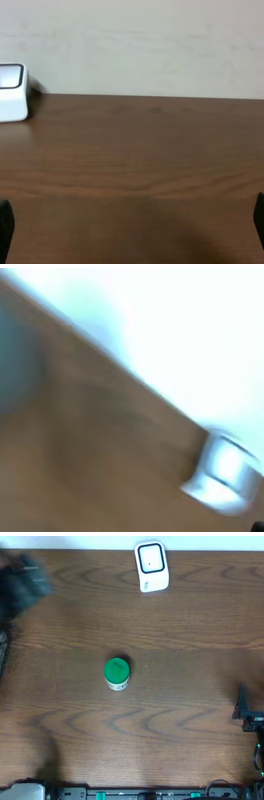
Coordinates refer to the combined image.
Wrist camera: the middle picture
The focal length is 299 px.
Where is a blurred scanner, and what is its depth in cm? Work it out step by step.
Location: (224, 470)
Edges: (210, 507), (241, 445)
Span in the image = √((241 − 210)² + (507 − 445)²) = 69 px
Real span ≈ 13.7 cm
Distance = focal length × real span / span in the image = 299 × 13.7 / 69 = 59.4 cm
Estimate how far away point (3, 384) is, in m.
0.522
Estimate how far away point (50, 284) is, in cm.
57.3
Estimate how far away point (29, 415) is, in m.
0.523
